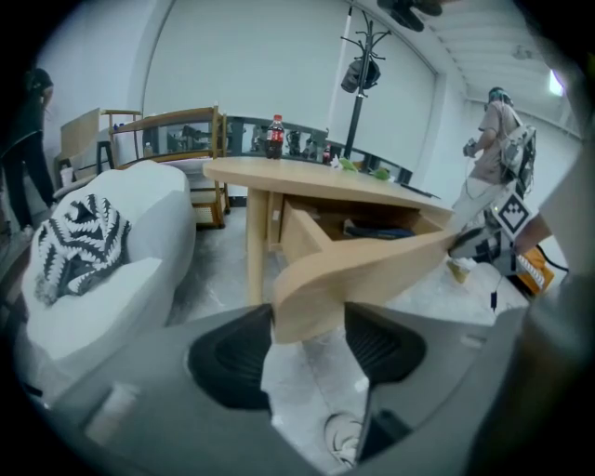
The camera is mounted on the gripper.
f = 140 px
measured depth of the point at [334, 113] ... 1095 millimeters.
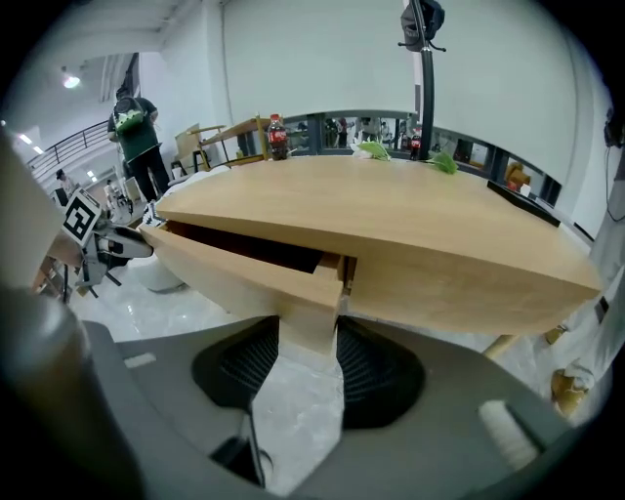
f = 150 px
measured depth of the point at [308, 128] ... 1082 millimeters.
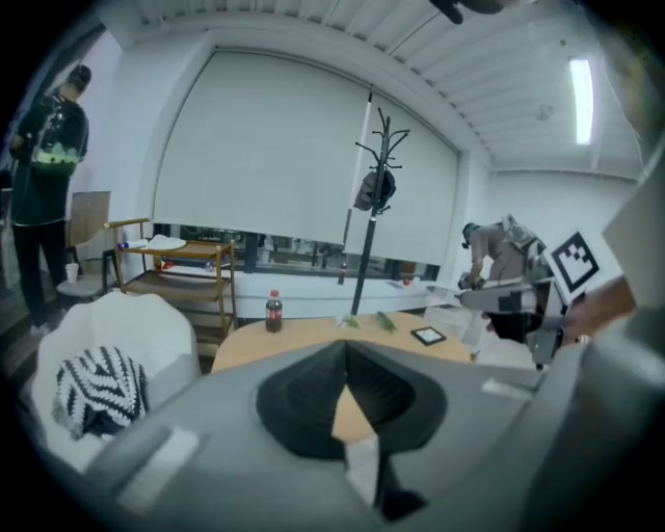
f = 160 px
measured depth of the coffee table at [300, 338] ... 532 millimeters.
